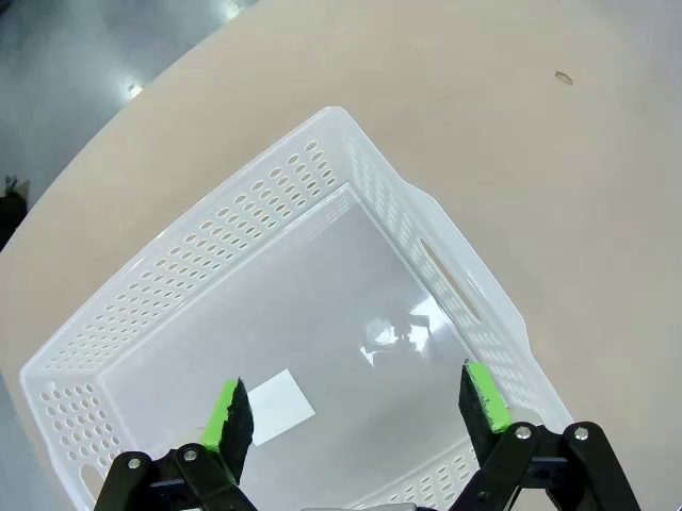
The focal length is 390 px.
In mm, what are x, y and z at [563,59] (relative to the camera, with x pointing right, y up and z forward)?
(180, 163, 245)

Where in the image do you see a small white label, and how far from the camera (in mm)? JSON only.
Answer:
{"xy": [280, 405], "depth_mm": 244}

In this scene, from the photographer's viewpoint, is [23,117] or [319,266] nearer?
[319,266]

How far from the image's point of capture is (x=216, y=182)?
0.892 ft

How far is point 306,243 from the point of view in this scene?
256 millimetres

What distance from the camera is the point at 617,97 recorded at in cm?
23.4

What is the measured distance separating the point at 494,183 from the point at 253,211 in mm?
158

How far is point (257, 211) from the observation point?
226 millimetres

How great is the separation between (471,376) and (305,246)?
161mm

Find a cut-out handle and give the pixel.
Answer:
(449, 283)

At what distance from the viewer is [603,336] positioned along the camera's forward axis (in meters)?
0.215

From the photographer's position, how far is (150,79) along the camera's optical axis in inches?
52.45

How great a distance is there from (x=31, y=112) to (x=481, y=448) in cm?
236.4

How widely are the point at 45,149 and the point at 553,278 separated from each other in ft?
6.609

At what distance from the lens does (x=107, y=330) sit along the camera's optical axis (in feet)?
0.744

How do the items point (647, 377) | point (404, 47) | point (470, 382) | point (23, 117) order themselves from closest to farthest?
point (470, 382)
point (647, 377)
point (404, 47)
point (23, 117)

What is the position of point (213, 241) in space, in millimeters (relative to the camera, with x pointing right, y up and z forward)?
(-76, 12, 224)

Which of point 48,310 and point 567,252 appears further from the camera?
point 48,310

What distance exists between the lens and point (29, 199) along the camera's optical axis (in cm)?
136.8
